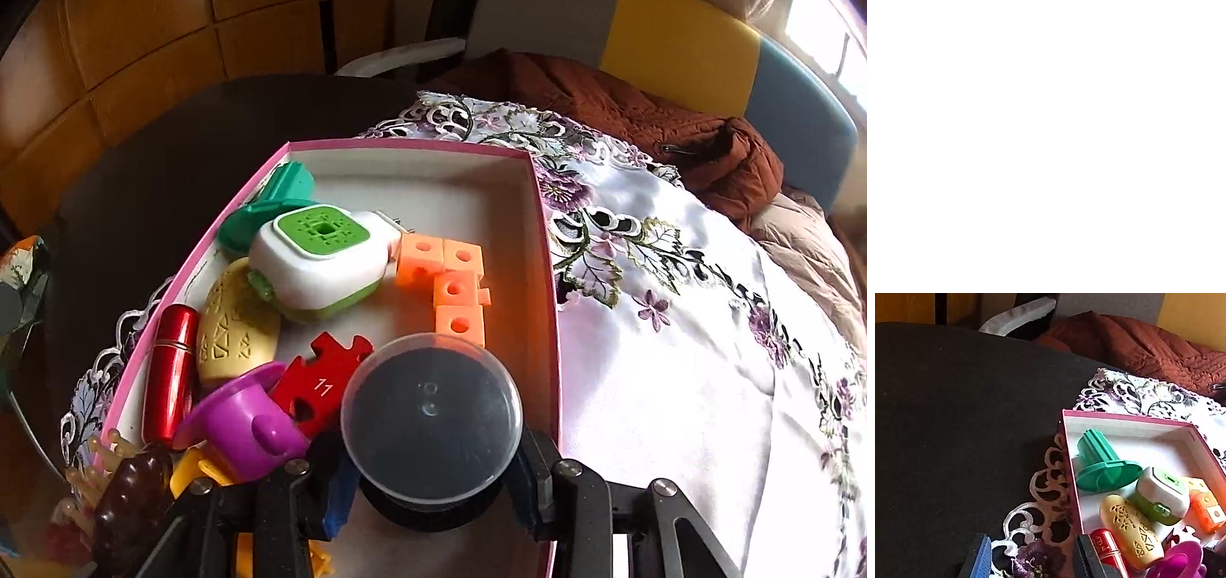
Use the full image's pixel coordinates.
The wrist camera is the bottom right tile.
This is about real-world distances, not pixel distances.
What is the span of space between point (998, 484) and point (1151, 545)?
6.08 inches

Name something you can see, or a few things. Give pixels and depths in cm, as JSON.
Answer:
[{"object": "dark table", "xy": [878, 423], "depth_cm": 31.6}]

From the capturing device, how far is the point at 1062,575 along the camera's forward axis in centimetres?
20.3

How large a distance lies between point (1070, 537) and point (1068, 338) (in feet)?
2.354

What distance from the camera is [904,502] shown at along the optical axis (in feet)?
0.765

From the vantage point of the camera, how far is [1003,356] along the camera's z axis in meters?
0.499

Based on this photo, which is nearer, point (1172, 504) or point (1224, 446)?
point (1172, 504)

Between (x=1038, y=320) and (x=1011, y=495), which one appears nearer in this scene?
(x=1011, y=495)

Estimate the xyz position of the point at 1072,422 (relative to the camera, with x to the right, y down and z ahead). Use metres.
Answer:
(0.026, -0.016, 0.335)

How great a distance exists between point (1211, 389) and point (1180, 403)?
301 mm

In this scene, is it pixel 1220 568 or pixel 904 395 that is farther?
pixel 904 395

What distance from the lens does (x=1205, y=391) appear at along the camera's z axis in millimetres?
646

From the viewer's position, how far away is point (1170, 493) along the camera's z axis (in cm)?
21.9

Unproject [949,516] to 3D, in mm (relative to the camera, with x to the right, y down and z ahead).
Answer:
(-90, 71, 231)

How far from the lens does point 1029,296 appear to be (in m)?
1.078

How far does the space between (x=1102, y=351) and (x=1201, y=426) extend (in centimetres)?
41.2

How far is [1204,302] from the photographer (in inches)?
31.95

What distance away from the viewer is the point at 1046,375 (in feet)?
1.506
